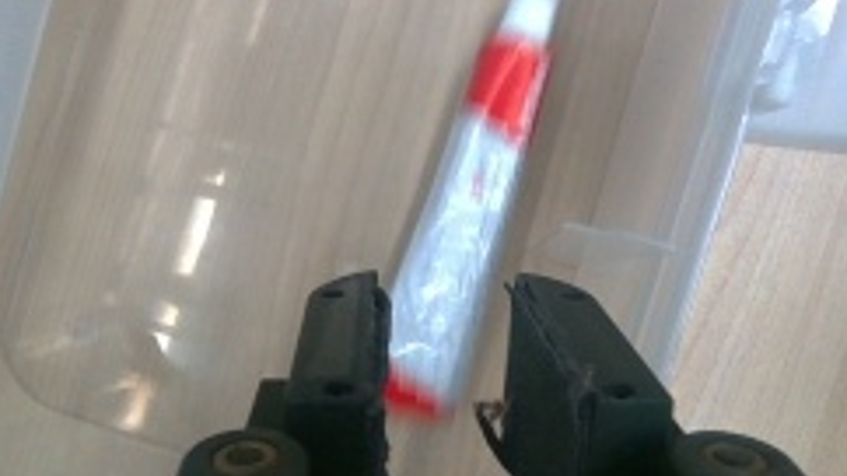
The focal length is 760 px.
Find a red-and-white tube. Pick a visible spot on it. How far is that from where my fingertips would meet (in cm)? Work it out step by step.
Where the fingertips would meet: pixel (439, 365), depth ≈ 11.4 cm
Red-and-white tube: pixel (442, 278), depth ≈ 22.6 cm
Forward = object depth − fingertip depth = 22.6 − 11.4 = 11.2 cm
Right of the fingertips ≈ 1.1 cm
Down from the fingertips ≈ -1.9 cm
Straight-line distance = √(forward² + right² + down²) = √(11.2² + 1.1² + (-1.9)²) = 11.4 cm
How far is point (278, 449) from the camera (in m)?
0.078
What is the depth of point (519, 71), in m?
0.226
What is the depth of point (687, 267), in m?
0.133
